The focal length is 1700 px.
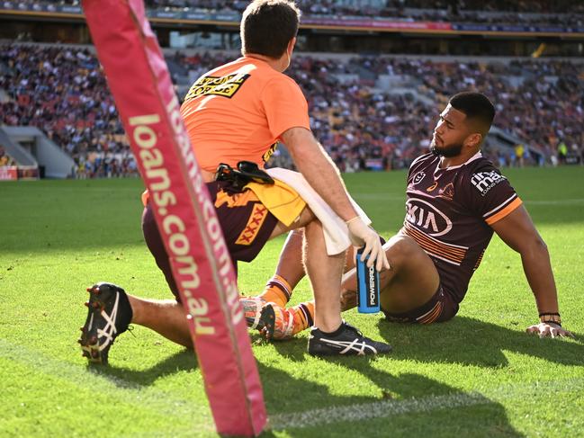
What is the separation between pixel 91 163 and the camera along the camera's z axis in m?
67.4

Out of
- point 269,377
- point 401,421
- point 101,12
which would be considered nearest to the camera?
point 101,12

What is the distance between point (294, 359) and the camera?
879cm

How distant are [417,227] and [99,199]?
2916 centimetres

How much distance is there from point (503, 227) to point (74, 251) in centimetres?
1012

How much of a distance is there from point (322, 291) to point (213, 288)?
2721 mm

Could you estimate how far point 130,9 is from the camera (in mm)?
5582

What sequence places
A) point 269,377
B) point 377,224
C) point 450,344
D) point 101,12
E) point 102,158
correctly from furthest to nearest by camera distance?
1. point 102,158
2. point 377,224
3. point 450,344
4. point 269,377
5. point 101,12

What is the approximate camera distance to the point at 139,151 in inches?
231

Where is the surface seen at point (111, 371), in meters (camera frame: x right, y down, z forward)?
(-0.88, 0.74, 8.22)

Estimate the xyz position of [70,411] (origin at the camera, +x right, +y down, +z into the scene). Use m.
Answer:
(-0.89, 0.78, 6.84)

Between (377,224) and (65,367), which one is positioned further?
(377,224)

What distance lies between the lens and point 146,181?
5.90 metres

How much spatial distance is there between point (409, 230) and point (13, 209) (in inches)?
898

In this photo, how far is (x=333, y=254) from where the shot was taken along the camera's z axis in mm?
8461

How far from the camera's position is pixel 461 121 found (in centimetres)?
1055

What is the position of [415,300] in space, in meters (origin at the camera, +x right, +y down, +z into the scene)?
(0.75, 0.50, 10.39)

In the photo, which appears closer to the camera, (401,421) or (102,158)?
(401,421)

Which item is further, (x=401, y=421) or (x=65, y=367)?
(x=65, y=367)

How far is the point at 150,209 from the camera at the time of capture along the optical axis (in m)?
8.24

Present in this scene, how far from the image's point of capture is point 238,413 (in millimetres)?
6121

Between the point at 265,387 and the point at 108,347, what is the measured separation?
1.14 m

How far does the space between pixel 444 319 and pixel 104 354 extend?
3046 mm
